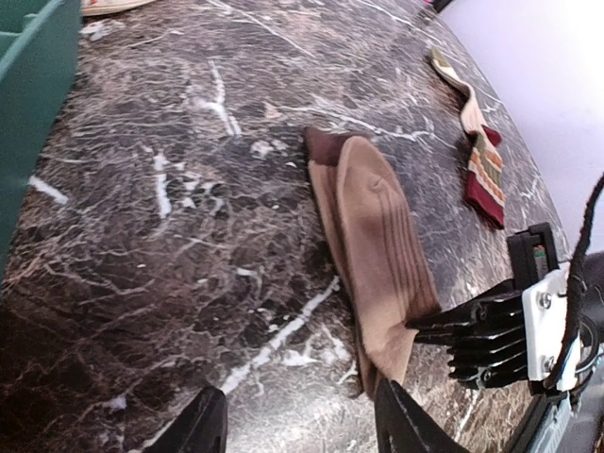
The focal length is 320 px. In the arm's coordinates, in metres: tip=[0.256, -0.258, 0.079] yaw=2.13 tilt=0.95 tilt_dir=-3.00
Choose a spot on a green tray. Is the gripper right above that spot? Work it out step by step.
Green tray: pixel (39, 47)
Going straight down, the gripper lands at: (231, 384)
Offset right in the picture: about -0.113 m
Offset up in the picture: about 0.110 m
Picture right, in the arm's axes = (cos(yaw), sin(yaw)) = (cos(2.13), sin(2.13)) = (-0.531, 0.848)
Picture up, in the arm's axes = (-sin(yaw), cos(yaw)) = (-0.848, -0.531)
Move = offset right * picture right + offset up * picture up = -0.113 * (-0.531, 0.848) + 0.110 * (-0.848, -0.531) = (-0.033, -0.154) m
Goal = tip + move = (0.256, -0.258) + (-0.033, -0.154) = (0.223, -0.412) m
Length of the move = sqrt((-0.033)^2 + (-0.154)^2) = 0.157 m
Lined up (within 0.02 m)? 0.157 >= 0.02, so no
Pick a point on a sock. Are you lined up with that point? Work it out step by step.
Sock: pixel (365, 216)
Going straight down, the gripper lands at: (231, 384)
Offset right in the picture: about 0.080 m
Offset up in the picture: about 0.102 m
Picture right, in the arm's axes = (cos(yaw), sin(yaw)) = (cos(2.13), sin(2.13)) = (-0.531, 0.848)
Picture up, in the arm's axes = (-sin(yaw), cos(yaw)) = (-0.848, -0.531)
Move = offset right * picture right + offset up * picture up = 0.080 * (-0.531, 0.848) + 0.102 * (-0.848, -0.531) = (-0.129, 0.014) m
Goal = tip + move = (0.256, -0.258) + (-0.129, 0.014) = (0.127, -0.244) m
Length of the move = sqrt((-0.129)^2 + 0.014^2) = 0.130 m
Lined up (within 0.02 m)? 0.130 >= 0.02, so no
